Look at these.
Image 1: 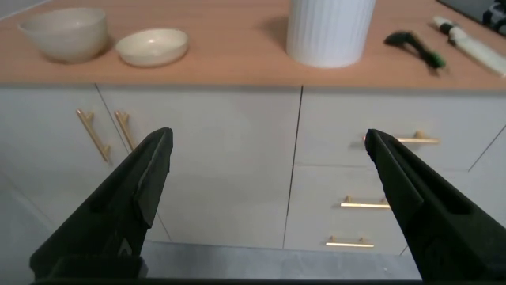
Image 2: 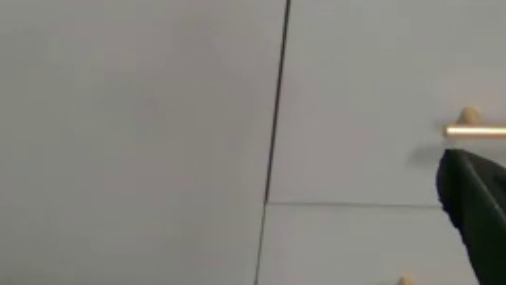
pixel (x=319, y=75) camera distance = 53 cm
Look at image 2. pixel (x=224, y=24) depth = 49 cm
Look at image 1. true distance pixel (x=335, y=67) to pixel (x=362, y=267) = 81 cm
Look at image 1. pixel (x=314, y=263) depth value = 96 cm
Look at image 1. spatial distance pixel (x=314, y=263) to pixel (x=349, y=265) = 13 cm
